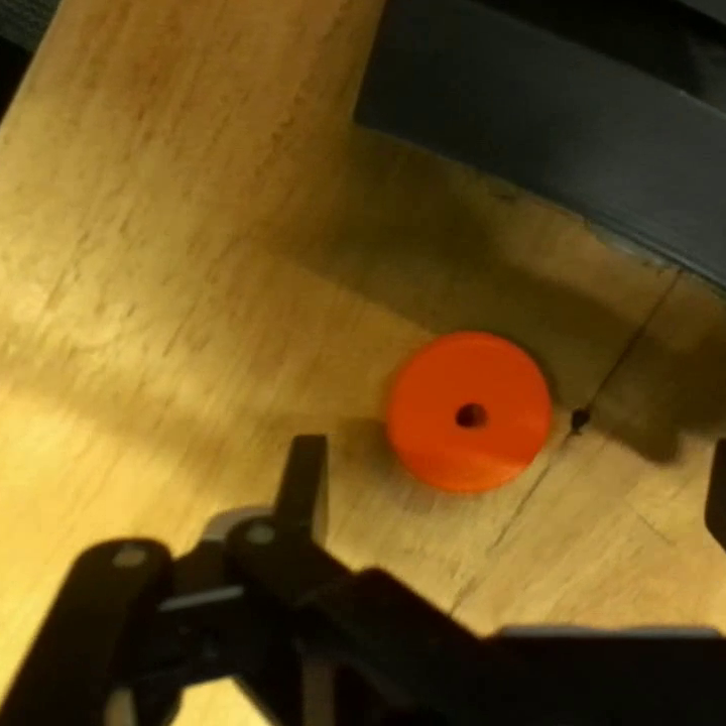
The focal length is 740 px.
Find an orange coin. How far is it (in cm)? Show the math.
Location: (469, 443)
Edges: (398, 457), (539, 367)
Span in the image = sqrt((539 - 398)**2 + (457 - 367)**2) = 167 px
True span ~ 3.7 cm
Depth = focal length * true span / span in the image = 740 * 3.7 / 167 = 16.4 cm
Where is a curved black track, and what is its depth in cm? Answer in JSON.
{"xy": [672, 192], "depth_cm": 13.4}
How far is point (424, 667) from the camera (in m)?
0.08
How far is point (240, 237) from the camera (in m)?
0.16
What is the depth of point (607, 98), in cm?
13.1
